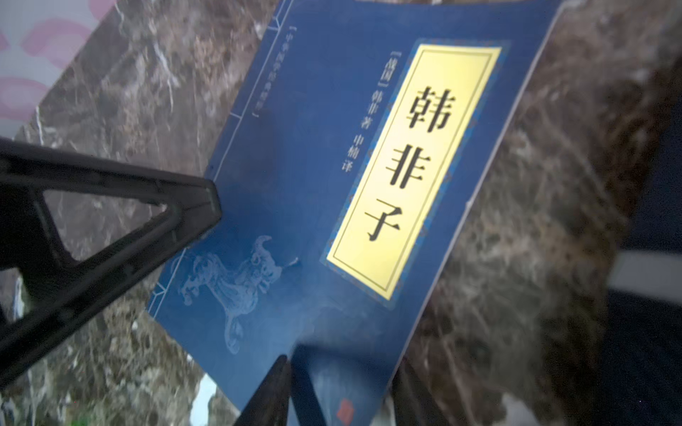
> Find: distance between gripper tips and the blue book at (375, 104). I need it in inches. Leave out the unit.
3.8
